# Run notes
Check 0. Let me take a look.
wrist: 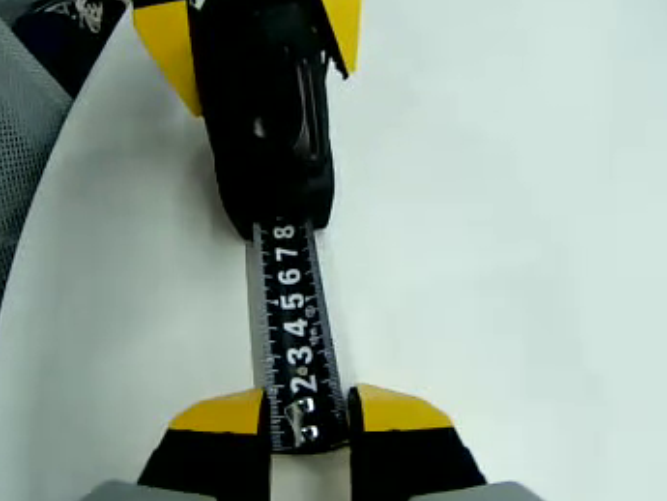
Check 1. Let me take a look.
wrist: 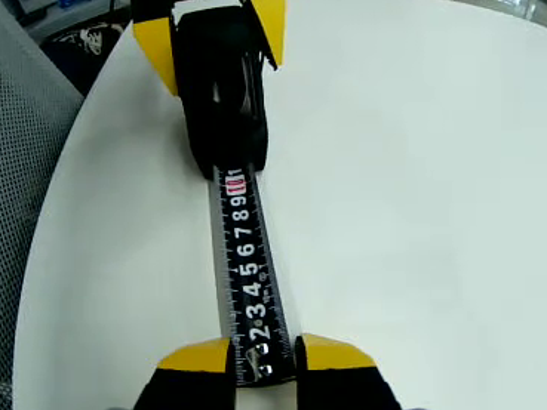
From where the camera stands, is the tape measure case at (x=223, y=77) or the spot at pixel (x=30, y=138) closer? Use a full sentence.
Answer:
Measured from the camera, the closer of the tape measure case at (x=223, y=77) and the spot at pixel (x=30, y=138) is the tape measure case at (x=223, y=77).
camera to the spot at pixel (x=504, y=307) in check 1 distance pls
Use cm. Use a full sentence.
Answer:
In camera coordinates, the spot at pixel (x=504, y=307) in check 1 has a depth of 13 centimeters.
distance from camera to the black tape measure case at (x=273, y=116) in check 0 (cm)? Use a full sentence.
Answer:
The distance from the camera to the black tape measure case at (x=273, y=116) in check 0 is 13 centimeters.
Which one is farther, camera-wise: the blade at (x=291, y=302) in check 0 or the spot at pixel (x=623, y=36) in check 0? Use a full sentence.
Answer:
When the blade at (x=291, y=302) in check 0 and the spot at pixel (x=623, y=36) in check 0 are compared by camera distance, the farther is the spot at pixel (x=623, y=36) in check 0.
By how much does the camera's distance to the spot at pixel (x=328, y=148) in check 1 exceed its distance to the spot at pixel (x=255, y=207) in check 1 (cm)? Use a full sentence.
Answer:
Subtracting the depth of the spot at pixel (x=255, y=207) in check 1 from that of the spot at pixel (x=328, y=148) in check 1 gives 4 centimeters.
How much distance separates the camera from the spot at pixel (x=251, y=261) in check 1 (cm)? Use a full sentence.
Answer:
As far as I can tell, the spot at pixel (x=251, y=261) in check 1 is 14 centimeters from the camera.
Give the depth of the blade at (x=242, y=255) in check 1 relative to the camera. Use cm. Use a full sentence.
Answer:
The camera sees the blade at (x=242, y=255) in check 1 at a depth of 14 centimeters.
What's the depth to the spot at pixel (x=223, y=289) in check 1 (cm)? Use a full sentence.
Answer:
Along the camera's viewing axis, the spot at pixel (x=223, y=289) in check 1 is 14 centimeters out.
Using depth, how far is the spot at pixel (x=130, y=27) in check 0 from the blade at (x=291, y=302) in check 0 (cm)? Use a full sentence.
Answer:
The spot at pixel (x=130, y=27) in check 0 and the blade at (x=291, y=302) in check 0 are 31 centimeters apart.
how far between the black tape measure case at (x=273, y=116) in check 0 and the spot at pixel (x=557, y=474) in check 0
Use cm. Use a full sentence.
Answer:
The 3D distance between the black tape measure case at (x=273, y=116) in check 0 and the spot at pixel (x=557, y=474) in check 0 comes to 16 centimeters.
